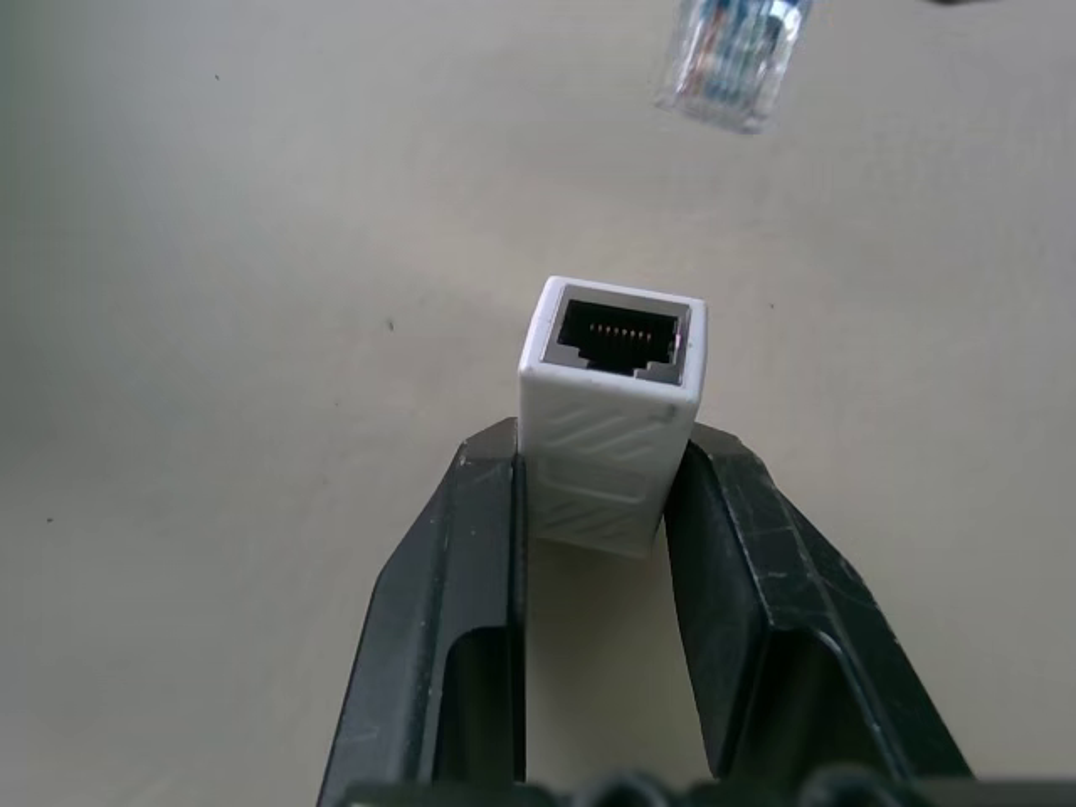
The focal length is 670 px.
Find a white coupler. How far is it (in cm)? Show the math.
Location: (607, 422)
Edges: (521, 404), (690, 432)
Size in pixels = √((690 - 521)² + (432 - 404)²) = 171 px
Actual size ≈ 2.0 cm
Depth = focal length × actual size / size in pixels = 670 × 2.0 / 171 = 7.8 cm
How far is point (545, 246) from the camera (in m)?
0.127
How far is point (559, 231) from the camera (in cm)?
12.9
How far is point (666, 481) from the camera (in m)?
0.085
